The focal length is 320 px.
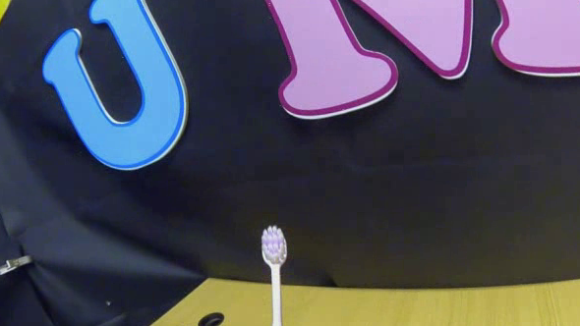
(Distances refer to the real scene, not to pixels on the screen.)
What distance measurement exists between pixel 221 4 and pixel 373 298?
491 mm

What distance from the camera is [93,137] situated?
1.526 ft

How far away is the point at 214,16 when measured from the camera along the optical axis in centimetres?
31.3

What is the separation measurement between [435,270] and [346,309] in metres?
0.149

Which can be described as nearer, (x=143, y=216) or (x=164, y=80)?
(x=164, y=80)

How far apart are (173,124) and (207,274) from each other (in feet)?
1.248

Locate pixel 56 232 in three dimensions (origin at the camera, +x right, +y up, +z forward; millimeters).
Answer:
(-594, -175, 628)

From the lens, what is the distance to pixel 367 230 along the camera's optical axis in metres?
0.389

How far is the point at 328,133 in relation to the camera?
33.7 centimetres

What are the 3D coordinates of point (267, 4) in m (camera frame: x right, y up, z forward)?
(-0.018, 0.186, 0.285)

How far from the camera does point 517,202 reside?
0.286 m

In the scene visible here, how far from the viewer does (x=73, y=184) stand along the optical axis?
0.546m

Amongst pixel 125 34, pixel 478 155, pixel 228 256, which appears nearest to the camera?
pixel 478 155

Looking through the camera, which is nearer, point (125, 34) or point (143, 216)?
point (125, 34)

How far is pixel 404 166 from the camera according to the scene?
0.326 metres

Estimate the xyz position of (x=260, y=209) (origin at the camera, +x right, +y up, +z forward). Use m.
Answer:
(-0.042, -0.073, 0.435)

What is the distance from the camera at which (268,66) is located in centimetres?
32.1

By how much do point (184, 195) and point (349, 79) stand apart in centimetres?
32.2

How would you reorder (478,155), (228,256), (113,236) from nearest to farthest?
(478,155) → (228,256) → (113,236)

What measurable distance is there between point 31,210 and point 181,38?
68.0 centimetres

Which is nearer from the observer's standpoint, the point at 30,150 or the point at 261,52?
the point at 261,52

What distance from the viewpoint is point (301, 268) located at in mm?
484

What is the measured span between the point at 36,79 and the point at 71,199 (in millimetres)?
316
